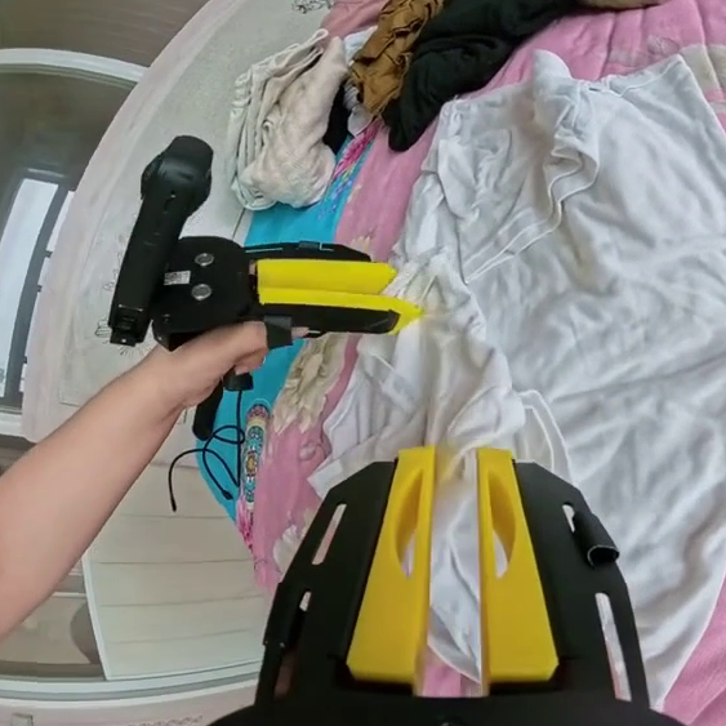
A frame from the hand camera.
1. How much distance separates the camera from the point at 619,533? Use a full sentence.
Seen from the camera, the point at 619,533 lies at a depth of 0.136 m.
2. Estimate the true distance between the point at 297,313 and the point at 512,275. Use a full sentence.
The segment joining the point at 297,313 and the point at 512,275 has a length of 0.152 m.
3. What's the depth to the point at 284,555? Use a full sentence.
Looking through the camera, the point at 284,555 is about 0.431 m away.
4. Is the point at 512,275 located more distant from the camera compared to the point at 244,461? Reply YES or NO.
NO.
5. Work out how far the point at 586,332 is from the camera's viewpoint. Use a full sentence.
The camera's distance to the point at 586,332 comes out to 0.189 m.
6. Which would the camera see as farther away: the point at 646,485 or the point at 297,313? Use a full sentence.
Of the point at 646,485 and the point at 297,313, the one sitting further away is the point at 297,313.
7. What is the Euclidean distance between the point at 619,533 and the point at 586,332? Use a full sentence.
In the real scene, the point at 619,533 and the point at 586,332 are separated by 0.119 m, point to point.
